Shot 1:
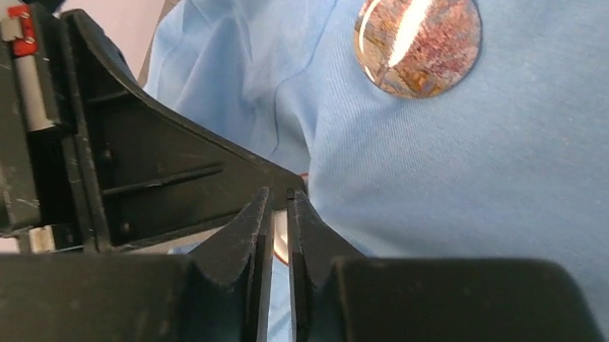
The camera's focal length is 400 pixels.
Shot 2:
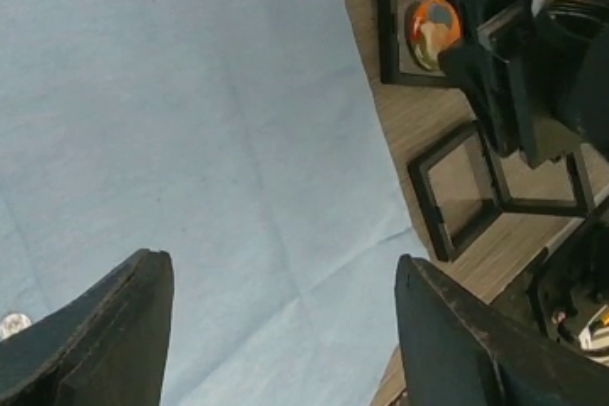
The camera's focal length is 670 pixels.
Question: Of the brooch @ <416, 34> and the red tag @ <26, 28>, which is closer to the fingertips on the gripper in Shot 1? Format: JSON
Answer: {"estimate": "brooch"}

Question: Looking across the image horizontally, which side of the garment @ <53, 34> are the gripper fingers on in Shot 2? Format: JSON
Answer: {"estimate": "right"}

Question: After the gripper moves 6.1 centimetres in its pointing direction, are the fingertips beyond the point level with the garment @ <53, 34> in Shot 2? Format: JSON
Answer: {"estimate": false}

